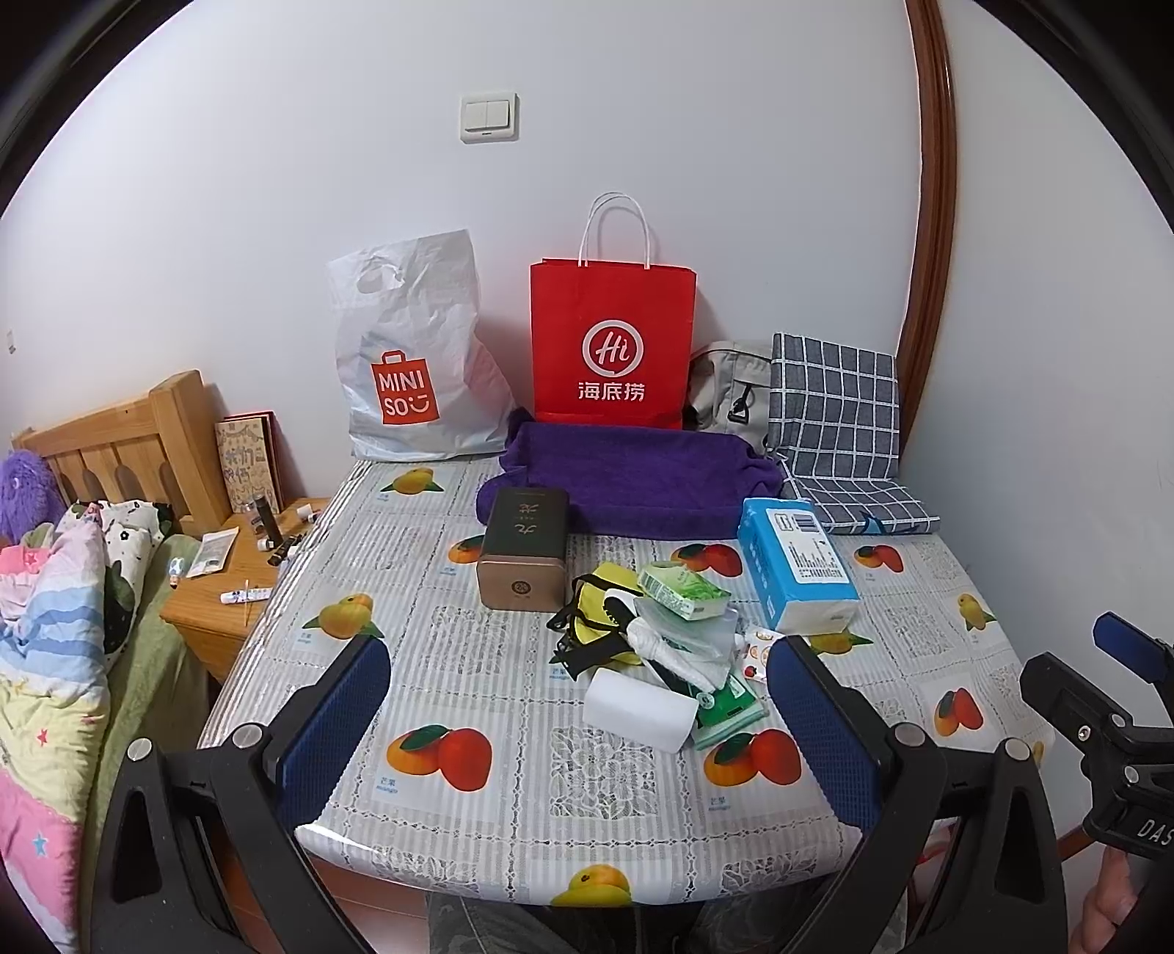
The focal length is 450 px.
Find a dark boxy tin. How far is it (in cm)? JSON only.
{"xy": [523, 547], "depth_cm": 40.9}
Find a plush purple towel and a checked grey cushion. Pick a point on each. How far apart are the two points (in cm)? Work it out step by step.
Plush purple towel: pixel (632, 478), depth ≈ 61.8 cm
Checked grey cushion: pixel (837, 419), depth ≈ 60.4 cm
Gap across the image ≈ 33.8 cm
Depth gap = 61.8 - 60.4 = 1.4 cm
Distance = sqrt(gap across the image^2 + depth gap^2) = sqrt(33.8^2 + 1.4^2) = 33.8 cm
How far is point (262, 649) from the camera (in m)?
0.354
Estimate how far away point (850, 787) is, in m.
0.062
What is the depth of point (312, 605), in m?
0.407
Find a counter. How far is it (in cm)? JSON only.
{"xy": [514, 778], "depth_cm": 29.0}
